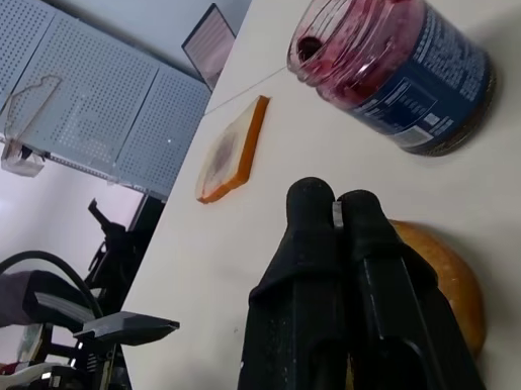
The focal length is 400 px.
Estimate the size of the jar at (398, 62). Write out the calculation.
Actual span ≈ 9.0 cm
Endpoints: (309, 6), (483, 116)
Apparent span = √((483 − 309)² + (116 − 6)²) = 206 px
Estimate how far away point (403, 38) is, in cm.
14.6
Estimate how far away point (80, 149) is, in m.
1.415
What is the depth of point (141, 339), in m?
0.217
